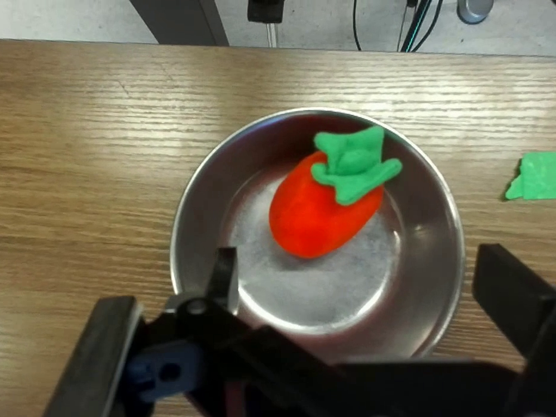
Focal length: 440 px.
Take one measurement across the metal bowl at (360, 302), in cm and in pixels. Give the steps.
Actual size ~ 12.1 cm
Edge pixels: (196, 170), (460, 290)
Apparent size = sqrt((460 - 196)**2 + (290 - 170)**2) = 290 px
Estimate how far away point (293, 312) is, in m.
0.225
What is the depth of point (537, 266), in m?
0.227
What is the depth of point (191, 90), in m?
0.238
